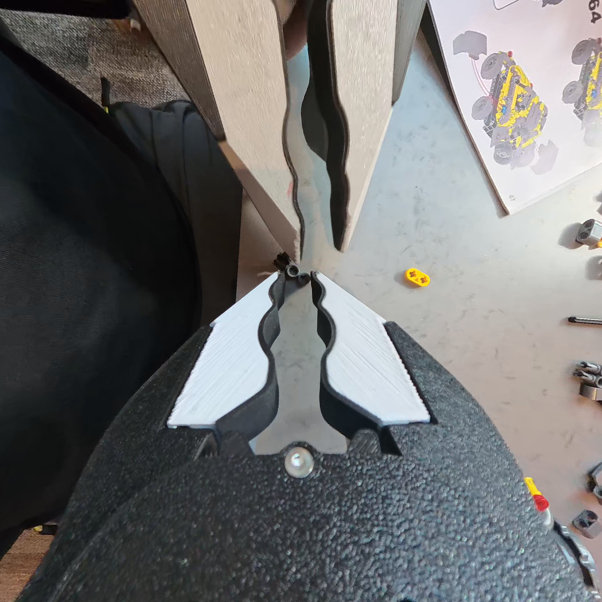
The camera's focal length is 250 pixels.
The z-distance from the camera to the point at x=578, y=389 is 6.6 in.
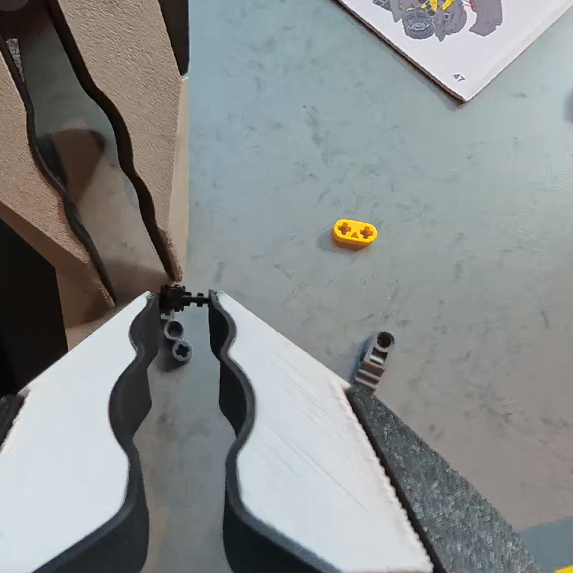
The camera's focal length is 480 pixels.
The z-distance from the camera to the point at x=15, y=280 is 9.9 in.
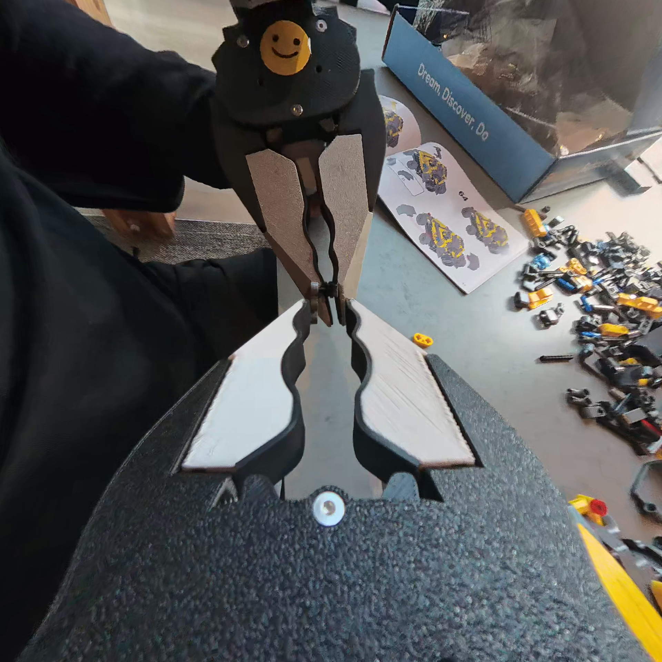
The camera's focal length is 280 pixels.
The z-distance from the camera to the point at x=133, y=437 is 5.7 in.
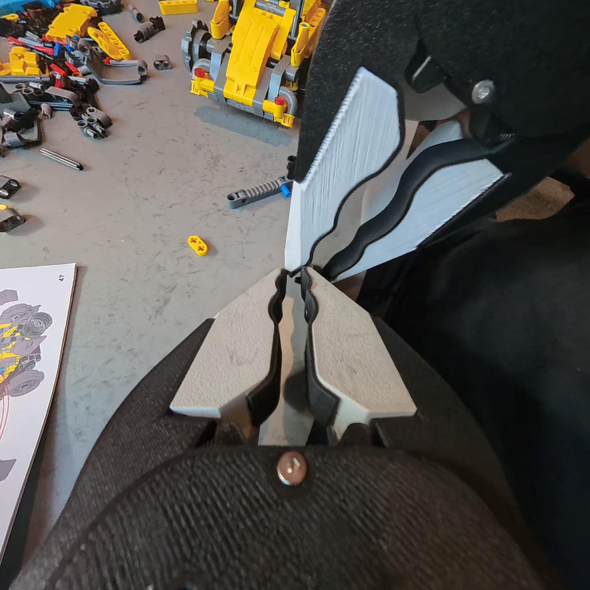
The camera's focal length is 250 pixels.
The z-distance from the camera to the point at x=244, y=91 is 7.4 in.
